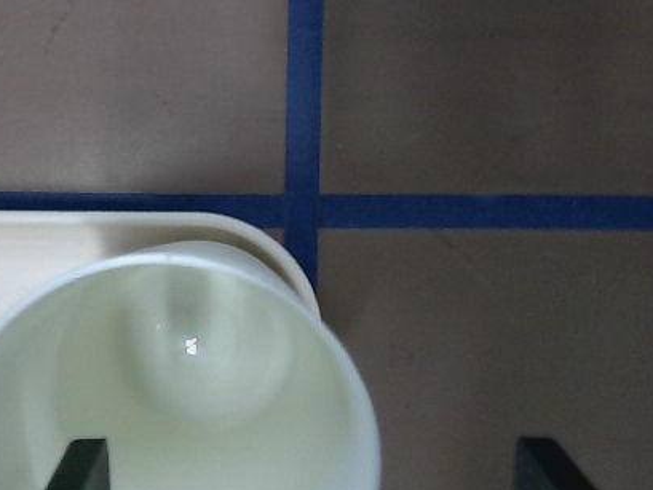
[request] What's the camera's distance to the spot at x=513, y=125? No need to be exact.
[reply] 0.21 meters
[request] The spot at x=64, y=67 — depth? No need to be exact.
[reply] 0.20 meters
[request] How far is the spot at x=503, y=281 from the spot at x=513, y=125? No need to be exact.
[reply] 0.04 meters
